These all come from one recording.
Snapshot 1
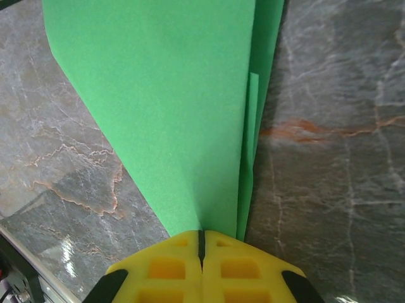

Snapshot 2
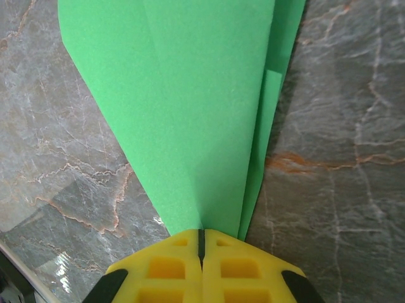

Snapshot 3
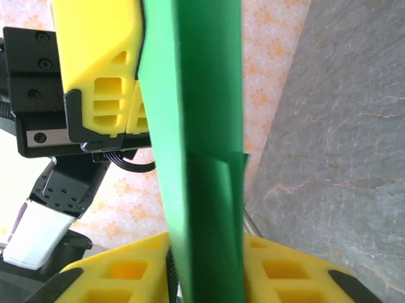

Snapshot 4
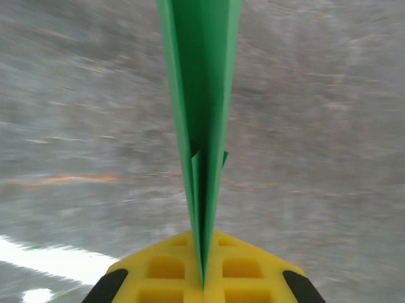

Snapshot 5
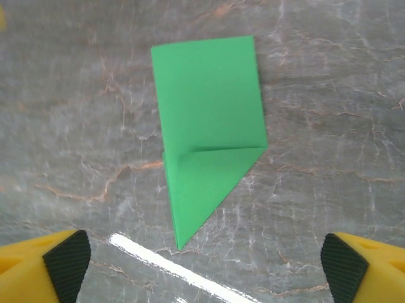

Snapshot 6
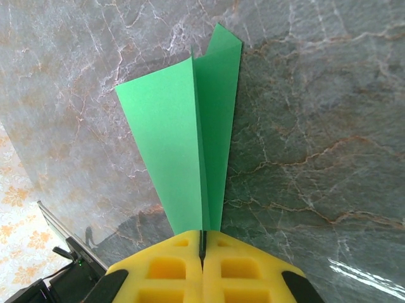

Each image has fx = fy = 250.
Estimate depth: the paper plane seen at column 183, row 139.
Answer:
It's 12.3 cm away.
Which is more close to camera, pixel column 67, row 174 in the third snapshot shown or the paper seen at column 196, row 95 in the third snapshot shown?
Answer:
It looks like the paper seen at column 196, row 95 in the third snapshot shown is nearer.
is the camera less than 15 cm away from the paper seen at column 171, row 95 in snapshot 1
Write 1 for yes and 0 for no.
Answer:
1
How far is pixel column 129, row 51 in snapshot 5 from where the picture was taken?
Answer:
28.2 cm from the camera.
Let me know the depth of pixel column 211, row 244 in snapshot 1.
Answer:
The camera is 7.7 cm from pixel column 211, row 244 in snapshot 1.
